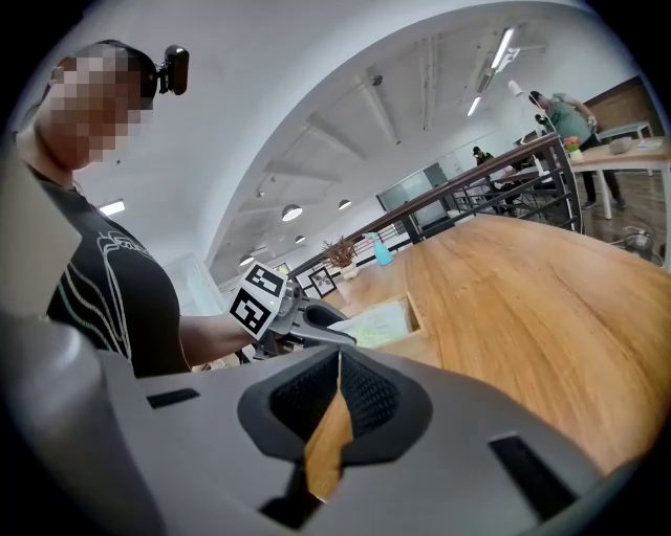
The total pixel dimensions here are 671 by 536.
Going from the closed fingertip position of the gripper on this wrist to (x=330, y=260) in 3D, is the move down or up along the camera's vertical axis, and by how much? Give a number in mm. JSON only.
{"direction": "up", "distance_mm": 99}

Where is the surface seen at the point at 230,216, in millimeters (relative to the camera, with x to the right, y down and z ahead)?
(-1567, -758, 2015)

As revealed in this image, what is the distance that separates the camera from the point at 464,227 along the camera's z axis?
63.8cm

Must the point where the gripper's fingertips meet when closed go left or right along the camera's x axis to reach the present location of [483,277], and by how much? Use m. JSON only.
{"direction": "right", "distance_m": 0.341}

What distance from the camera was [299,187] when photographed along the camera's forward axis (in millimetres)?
5121

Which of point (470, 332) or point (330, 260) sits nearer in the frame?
point (470, 332)

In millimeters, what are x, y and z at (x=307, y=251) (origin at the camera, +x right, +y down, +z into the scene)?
(-1384, -756, 7456)

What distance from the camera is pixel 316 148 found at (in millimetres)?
3772

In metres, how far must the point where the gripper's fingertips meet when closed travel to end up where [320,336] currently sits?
0.12

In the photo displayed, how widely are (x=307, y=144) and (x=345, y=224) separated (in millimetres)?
4010

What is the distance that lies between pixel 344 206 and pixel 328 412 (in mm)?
6392

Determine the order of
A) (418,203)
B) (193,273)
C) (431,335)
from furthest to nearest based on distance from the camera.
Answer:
(193,273) > (418,203) > (431,335)

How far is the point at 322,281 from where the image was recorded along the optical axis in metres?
0.93

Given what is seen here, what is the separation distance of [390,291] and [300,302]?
339mm

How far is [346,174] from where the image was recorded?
622.5 cm

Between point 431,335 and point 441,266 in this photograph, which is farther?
point 441,266

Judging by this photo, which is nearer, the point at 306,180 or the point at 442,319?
the point at 442,319

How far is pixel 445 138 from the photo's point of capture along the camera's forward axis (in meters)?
4.48

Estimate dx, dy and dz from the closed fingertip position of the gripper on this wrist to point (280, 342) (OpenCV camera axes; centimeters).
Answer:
(-8.5, 7.0, 13.0)

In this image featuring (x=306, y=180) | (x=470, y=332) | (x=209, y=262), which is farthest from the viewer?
(x=306, y=180)

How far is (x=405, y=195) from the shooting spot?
6.50 meters

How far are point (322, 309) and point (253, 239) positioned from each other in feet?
21.86

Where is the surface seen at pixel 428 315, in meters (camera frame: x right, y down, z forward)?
(0.193, 0.102, 0.300)

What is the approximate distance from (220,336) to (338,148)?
18.029 ft

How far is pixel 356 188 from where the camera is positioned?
6.76 meters

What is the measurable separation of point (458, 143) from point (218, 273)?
34.051 feet

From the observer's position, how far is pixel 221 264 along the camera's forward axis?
5040 millimetres
